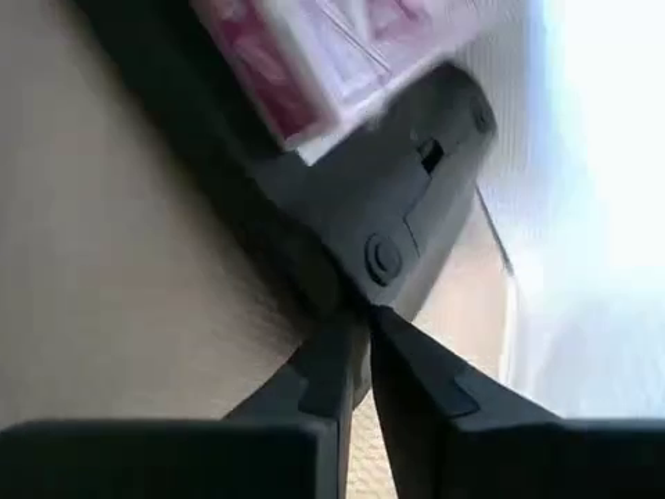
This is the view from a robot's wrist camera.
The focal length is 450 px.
In the real scene, point (287, 221) and point (374, 207) are separated by 1.0 in, point to point.
The distance between the lens and point (93, 262) is 3.5 in.
The vector from point (9, 344) to point (93, 262) has a length of 0.8 in.
